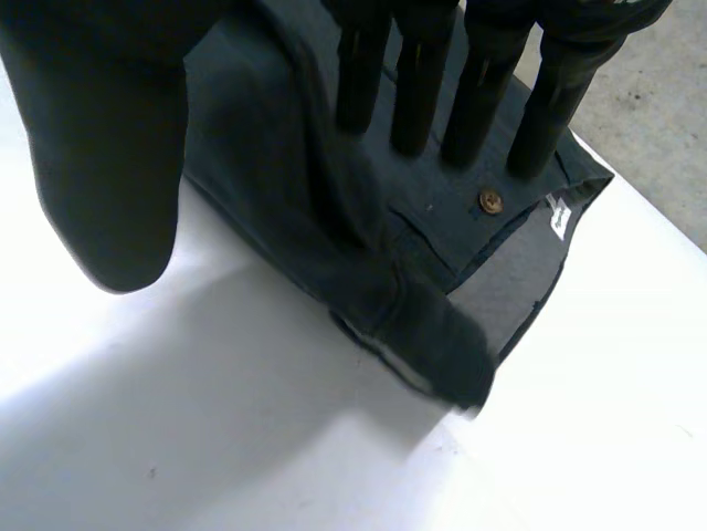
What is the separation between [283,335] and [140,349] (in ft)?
0.174

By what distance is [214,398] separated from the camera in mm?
149

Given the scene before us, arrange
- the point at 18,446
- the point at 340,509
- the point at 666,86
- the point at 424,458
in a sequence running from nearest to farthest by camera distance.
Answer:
1. the point at 18,446
2. the point at 340,509
3. the point at 424,458
4. the point at 666,86

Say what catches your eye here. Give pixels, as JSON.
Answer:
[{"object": "button", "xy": [488, 199]}, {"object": "shorts", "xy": [288, 188]}]

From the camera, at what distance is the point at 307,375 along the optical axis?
0.171 meters

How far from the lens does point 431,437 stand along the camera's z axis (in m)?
0.181

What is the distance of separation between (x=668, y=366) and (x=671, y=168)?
0.352 metres

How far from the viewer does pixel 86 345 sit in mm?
140

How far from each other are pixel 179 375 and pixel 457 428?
119 millimetres

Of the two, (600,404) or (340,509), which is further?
(600,404)

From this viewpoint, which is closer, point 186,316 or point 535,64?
point 186,316

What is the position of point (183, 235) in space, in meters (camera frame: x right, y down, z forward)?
(-0.070, -0.011, 0.184)

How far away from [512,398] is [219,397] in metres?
0.144

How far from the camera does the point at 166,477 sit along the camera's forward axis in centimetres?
12.9

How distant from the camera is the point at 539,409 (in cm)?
22.1

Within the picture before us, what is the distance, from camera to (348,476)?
0.507 ft

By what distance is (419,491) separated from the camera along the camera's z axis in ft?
0.537

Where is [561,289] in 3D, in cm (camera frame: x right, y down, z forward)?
(14.9, 1.9, 30.5)
